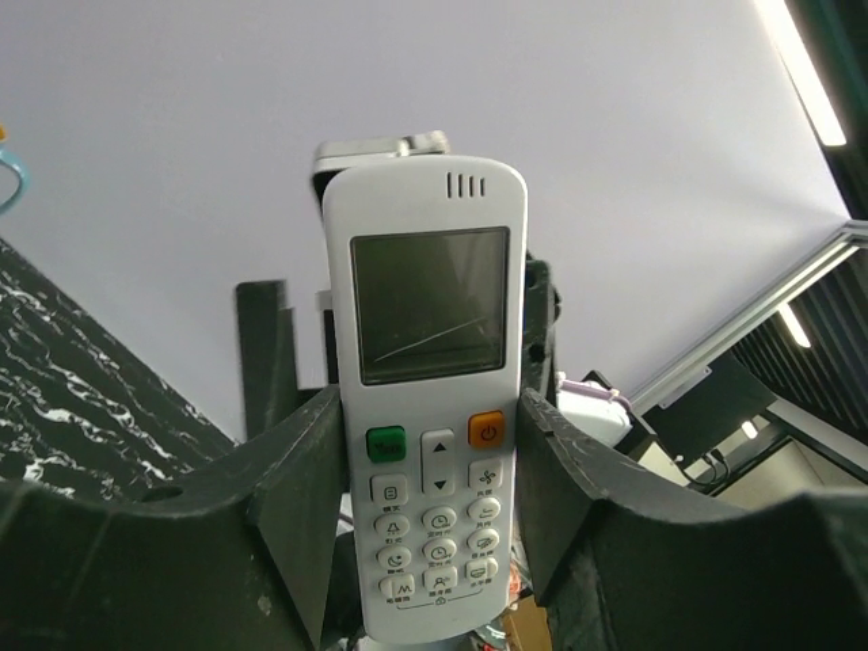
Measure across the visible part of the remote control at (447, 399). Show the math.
Physical span: about 4.4 cm
Edges: (342, 399), (517, 399)
Span in the image = 517 - 342 = 175 px
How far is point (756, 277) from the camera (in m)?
0.840
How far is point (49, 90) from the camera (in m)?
0.639
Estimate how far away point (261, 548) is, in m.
0.071
